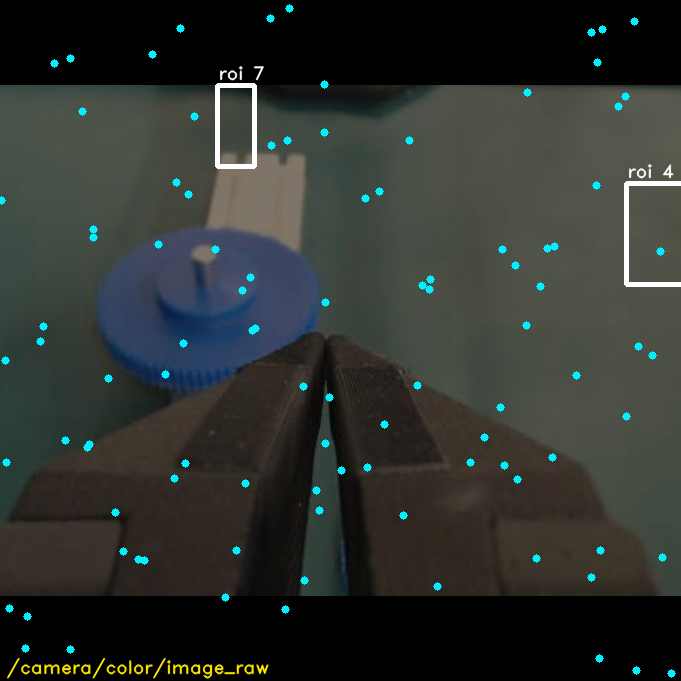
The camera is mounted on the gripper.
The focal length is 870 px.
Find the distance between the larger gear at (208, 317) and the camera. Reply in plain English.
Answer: 426 mm or so.
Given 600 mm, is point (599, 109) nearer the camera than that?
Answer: No
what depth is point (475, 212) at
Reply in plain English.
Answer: Its depth is about 673 mm.
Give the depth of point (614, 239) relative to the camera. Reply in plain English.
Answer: 647 mm, roughly.
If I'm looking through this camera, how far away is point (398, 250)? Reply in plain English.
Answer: 627 mm from the camera.
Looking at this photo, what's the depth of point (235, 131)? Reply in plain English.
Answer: Depth: 775 mm.
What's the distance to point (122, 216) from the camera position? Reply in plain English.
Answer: The depth is 659 mm.
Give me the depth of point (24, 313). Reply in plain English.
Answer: Maybe 561 mm.
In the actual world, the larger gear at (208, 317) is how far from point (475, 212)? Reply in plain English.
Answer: Estimated: 312 mm.
